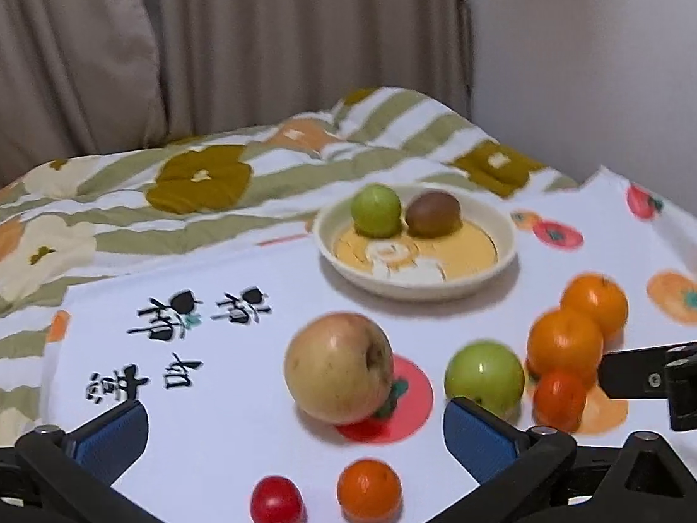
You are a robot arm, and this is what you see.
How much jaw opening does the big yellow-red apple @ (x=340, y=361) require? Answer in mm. 71 millimetres.
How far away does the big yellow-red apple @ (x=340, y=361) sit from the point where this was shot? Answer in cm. 27.4 centimetres.
